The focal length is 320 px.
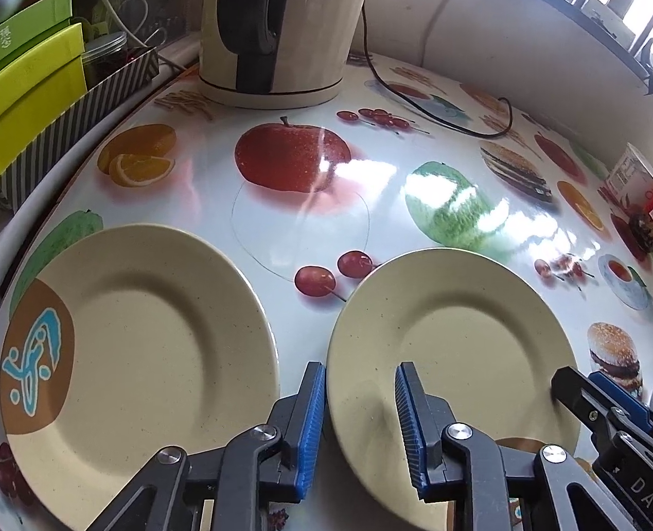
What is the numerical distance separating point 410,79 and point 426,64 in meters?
0.099

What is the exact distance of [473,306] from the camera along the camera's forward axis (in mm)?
157

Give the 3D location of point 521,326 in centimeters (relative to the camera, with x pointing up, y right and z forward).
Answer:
(-3.3, 11.0, 15.2)

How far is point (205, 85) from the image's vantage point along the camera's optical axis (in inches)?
9.41

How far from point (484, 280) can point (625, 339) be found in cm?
19.0

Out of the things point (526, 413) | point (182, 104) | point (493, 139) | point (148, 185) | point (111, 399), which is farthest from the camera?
point (493, 139)

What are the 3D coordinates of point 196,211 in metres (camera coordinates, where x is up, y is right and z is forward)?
(0.033, -0.077, 0.174)

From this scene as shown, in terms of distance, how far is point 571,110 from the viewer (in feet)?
1.240

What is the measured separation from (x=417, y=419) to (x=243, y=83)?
0.259 m

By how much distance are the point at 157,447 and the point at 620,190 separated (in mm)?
601

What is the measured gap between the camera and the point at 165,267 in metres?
0.137

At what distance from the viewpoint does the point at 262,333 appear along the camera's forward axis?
12.3 centimetres

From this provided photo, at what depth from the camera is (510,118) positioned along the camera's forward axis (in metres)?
0.363

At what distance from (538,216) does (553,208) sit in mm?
42

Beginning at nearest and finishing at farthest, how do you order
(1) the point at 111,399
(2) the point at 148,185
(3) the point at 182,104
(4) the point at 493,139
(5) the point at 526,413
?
(1) the point at 111,399 → (5) the point at 526,413 → (2) the point at 148,185 → (3) the point at 182,104 → (4) the point at 493,139

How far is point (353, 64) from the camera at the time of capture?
0.343 meters

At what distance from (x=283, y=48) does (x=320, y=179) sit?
116 mm

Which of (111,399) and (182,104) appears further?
(182,104)

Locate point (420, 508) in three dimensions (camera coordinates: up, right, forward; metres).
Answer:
(-0.091, 0.033, 0.089)

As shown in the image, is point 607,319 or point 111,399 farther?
point 607,319

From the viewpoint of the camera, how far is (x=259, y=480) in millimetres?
59

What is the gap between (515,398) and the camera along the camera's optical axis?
0.434 feet

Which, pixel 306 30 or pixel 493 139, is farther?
pixel 493 139
